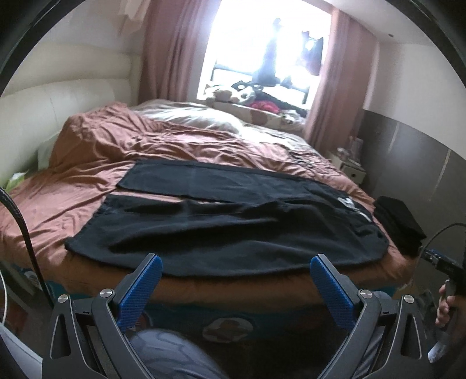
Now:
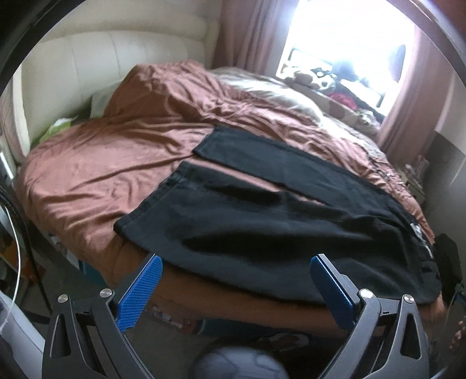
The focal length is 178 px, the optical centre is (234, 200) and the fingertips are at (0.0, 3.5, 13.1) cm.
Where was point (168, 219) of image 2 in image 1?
[98, 235]
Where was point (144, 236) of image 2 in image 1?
[84, 248]
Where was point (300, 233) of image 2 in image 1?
[193, 227]
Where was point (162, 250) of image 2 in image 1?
[94, 254]
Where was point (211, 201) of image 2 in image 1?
[128, 218]
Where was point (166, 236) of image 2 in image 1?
[97, 245]
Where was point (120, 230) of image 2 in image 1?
[68, 247]
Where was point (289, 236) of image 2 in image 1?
[183, 231]
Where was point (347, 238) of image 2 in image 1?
[246, 224]
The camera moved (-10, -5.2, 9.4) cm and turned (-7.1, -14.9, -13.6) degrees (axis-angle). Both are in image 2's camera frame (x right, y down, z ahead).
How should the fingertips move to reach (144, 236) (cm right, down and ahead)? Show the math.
Same point in image 1: (84, 248)
Lens distortion: noticeable, but triangulation still works here
Without the rotation = (84, 248) rotated by (7.1, 14.9, 13.6) degrees = (148, 194)
Parallax in y = 194 - 236 = -42 px
Pixels from centre = 194 - 200 = -6 px
Depth = (focal length · move down - pixels from centre · move ahead) / parallax = (178 · (-5.2) - (-6) · 9.4) / (-42) = (-925.6 - (-56.4)) / (-42) = -869.2 / (-42) = 20.7 cm
Right of the camera ≈ -11.7 cm
Down from the camera ≈ 4.6 cm
From the fingertips = (right, down, depth) - fingertips = (-11.7, 4.6, 20.7) - (0.0, 3.5, 13.1) = (-11.7, 1.1, 7.6) cm
If I closed now, would that point be between the fingertips? no
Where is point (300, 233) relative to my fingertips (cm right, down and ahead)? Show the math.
Same point in image 1: (193, 227)
Lens distortion: too large to triangulate
Estimated depth ≈ 27.2 cm
Right of the camera ≈ 10.6 cm
Down from the camera ≈ 5.2 cm
From the fingertips = (right, down, depth) - fingertips = (10.6, 5.2, 27.2) - (0.0, 3.5, 13.1) = (10.6, 1.7, 14.1) cm
If I closed now, would that point be between the fingertips? no
